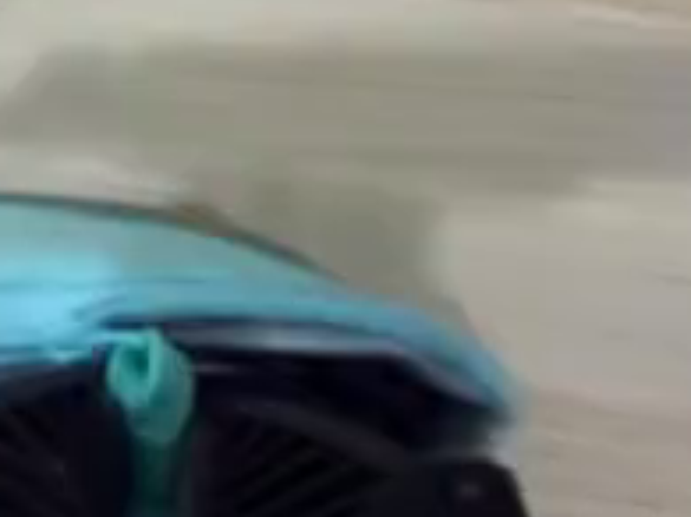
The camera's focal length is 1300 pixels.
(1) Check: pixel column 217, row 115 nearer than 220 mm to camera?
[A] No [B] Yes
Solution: A
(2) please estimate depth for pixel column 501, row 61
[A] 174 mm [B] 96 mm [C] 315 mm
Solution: C
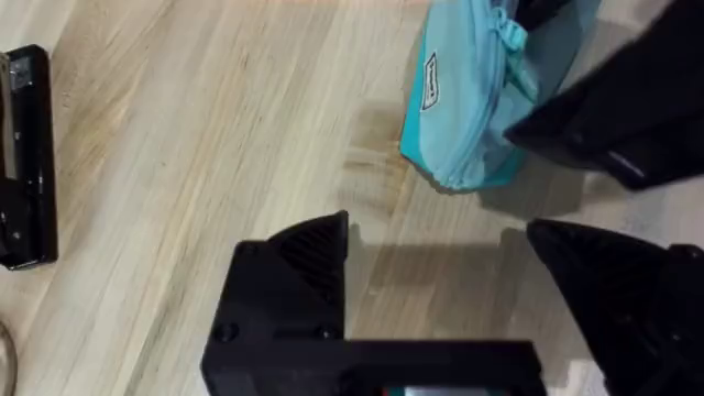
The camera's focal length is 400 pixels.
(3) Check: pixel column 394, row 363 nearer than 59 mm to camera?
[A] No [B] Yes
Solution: A
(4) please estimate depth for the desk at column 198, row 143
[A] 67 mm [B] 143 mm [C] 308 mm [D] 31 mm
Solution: C
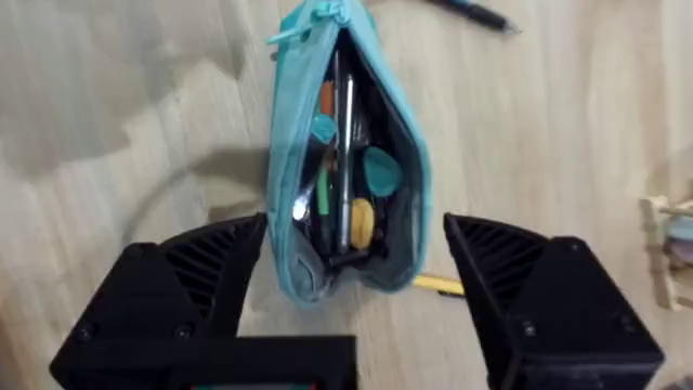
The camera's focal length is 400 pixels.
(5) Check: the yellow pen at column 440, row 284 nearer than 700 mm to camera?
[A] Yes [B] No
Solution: A
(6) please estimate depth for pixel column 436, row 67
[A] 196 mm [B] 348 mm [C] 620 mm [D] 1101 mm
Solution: B
